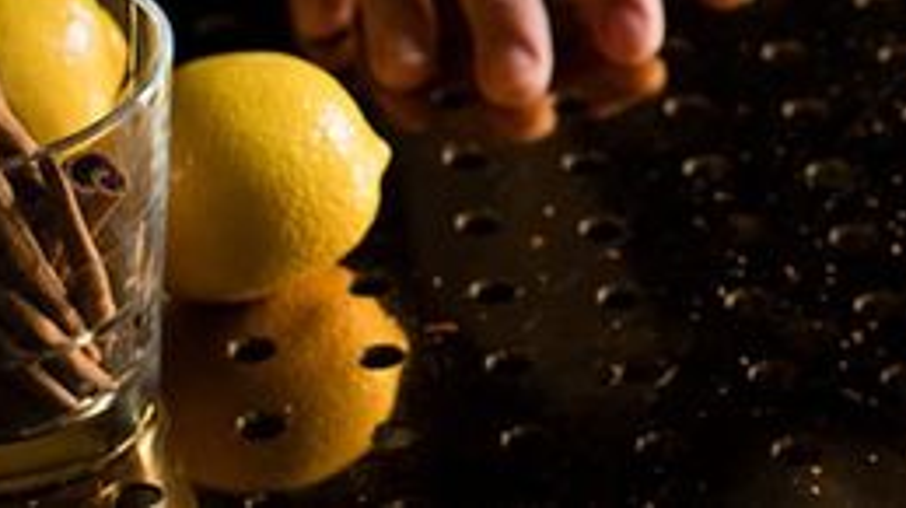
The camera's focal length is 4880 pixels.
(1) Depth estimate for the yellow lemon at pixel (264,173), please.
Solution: Looks like 1062 millimetres.
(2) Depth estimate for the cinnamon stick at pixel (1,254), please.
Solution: Looks like 993 millimetres.
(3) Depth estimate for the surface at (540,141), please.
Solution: Looks like 1139 millimetres.
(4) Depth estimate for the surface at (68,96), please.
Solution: Looks like 1039 millimetres.
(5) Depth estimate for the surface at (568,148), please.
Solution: Looks like 1136 millimetres.
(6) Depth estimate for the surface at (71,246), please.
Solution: Looks like 999 millimetres.
